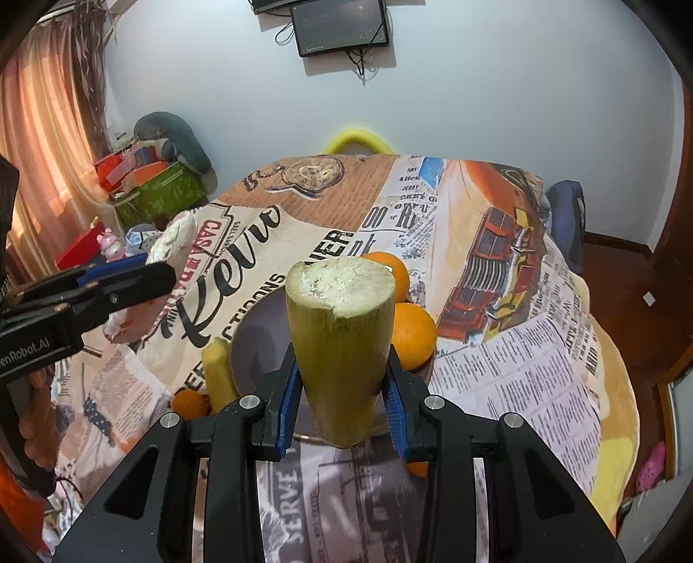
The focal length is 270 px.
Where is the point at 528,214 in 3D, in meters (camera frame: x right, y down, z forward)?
(0.325, -0.124, 0.363)

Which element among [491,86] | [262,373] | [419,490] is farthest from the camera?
[491,86]

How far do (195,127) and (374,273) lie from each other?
1713 millimetres

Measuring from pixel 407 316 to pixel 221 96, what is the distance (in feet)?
5.009

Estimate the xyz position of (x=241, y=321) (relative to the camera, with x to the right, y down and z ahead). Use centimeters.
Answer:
(-10.3, 3.7, 27.0)

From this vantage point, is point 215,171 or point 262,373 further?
point 215,171

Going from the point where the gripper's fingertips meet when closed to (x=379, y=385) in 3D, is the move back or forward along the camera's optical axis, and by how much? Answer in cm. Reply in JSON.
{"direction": "back", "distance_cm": 3.6}

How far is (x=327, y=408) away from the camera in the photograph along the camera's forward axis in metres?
0.094

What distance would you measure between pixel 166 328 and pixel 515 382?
16.14 inches

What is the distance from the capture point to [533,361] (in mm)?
207

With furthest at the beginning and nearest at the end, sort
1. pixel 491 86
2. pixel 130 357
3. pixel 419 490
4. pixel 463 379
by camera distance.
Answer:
1. pixel 491 86
2. pixel 130 357
3. pixel 463 379
4. pixel 419 490

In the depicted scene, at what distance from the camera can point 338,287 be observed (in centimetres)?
7.3

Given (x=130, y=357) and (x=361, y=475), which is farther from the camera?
(x=130, y=357)

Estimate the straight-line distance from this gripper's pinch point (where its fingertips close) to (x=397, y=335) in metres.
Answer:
0.100

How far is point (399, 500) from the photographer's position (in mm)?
153

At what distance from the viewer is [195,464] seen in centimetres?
5.9

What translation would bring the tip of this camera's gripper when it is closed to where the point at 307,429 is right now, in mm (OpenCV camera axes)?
(-26, 76, 60)

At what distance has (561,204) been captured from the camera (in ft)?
2.860

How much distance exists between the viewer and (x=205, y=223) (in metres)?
0.457

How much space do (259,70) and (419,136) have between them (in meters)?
0.857

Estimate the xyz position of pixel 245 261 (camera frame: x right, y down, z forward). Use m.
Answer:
(-0.140, -0.038, 0.386)

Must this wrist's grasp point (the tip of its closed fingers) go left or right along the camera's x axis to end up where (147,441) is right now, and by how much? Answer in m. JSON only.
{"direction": "left", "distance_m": 0.055}

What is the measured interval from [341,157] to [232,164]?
3.656 ft

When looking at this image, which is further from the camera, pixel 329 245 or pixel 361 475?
pixel 329 245

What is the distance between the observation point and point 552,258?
1.011ft

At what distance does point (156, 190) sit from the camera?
115.6cm

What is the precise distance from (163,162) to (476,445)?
1727mm
